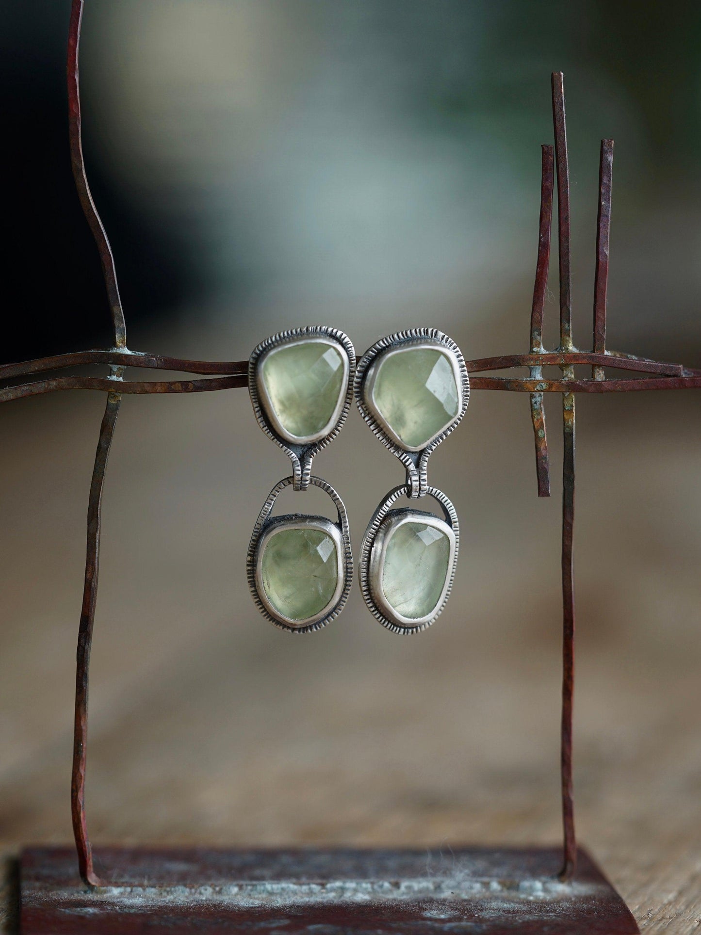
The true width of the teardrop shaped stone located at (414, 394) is 1.3 cm.
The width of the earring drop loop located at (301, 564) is 1.5 cm.
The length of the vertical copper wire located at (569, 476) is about 12.0 cm.
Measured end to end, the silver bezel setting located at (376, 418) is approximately 2.4 cm.
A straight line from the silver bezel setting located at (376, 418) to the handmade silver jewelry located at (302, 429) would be 1.1 cm long.
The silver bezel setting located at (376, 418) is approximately 1.6 cm in width.
